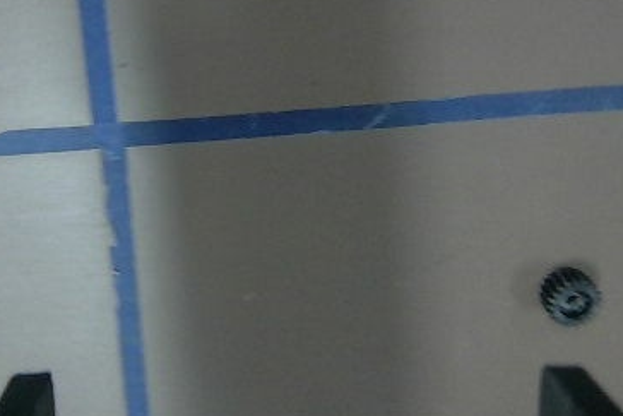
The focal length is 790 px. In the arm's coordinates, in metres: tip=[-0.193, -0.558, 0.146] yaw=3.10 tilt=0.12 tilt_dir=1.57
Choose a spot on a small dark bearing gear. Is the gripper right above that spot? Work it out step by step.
Small dark bearing gear: at (570, 295)
Spot straight below the gripper: (262, 154)
Offset right in the image ~ 0.125 m
Offset up in the image ~ -0.064 m
Image right, in the arm's axes = (cos(yaw), sin(yaw)) = (cos(3.10), sin(3.10)) = (-0.999, 0.042)
Image up, in the arm's axes = (-sin(yaw), cos(yaw)) = (-0.042, -0.999)
Move = offset right * image right + offset up * image up = 0.125 * (-0.999, 0.042) + (-0.064) * (-0.042, -0.999) = (-0.122, 0.069) m
Target = tip + move = (-0.193, -0.558) + (-0.122, 0.069) = (-0.315, -0.489) m
Distance to move = sqrt((-0.122)**2 + 0.069**2) = 0.140 m
Lined up (within 0.02 m)? 0.140 >= 0.02, so no
